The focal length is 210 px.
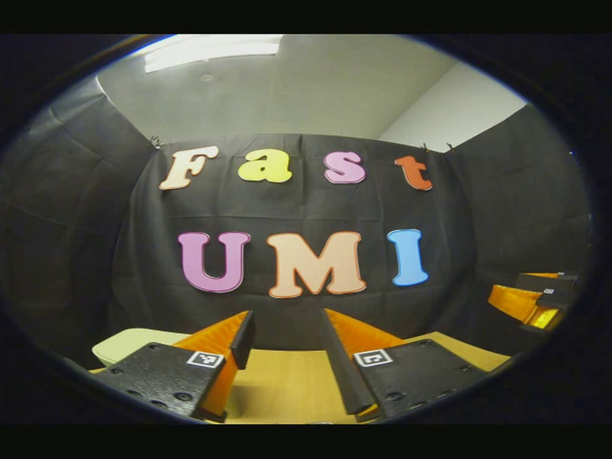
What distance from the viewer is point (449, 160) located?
2.358 ft

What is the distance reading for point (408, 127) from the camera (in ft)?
5.813

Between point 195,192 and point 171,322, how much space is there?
66.2 cm

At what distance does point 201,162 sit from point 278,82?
156.4cm

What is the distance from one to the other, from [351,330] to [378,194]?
772mm

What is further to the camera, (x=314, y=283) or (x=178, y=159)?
(x=178, y=159)

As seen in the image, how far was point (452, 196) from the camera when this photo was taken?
0.686 meters

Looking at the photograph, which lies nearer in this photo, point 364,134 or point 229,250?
point 229,250

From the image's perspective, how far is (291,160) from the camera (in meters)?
0.861

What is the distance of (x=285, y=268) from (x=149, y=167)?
0.963 meters

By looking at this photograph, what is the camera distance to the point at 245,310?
2.138 ft

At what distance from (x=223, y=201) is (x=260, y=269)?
347 mm

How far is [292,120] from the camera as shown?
2276 mm

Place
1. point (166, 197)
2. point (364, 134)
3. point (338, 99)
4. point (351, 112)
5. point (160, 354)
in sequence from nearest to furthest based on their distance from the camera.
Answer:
point (160, 354) → point (166, 197) → point (338, 99) → point (351, 112) → point (364, 134)

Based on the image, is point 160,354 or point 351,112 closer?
point 160,354

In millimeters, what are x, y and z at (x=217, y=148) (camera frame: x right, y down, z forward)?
(-445, -480, 885)

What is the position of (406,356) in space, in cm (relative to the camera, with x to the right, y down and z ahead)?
(4.7, 6.3, 6.4)

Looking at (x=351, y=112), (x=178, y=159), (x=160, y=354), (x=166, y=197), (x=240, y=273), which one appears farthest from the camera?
(x=351, y=112)

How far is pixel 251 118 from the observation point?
85.84 inches

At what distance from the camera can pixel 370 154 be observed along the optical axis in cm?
87.6

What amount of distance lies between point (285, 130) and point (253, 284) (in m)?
2.571

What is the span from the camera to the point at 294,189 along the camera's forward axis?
801mm

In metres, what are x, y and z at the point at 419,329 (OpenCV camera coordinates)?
(0.443, 0.423, 0.585)
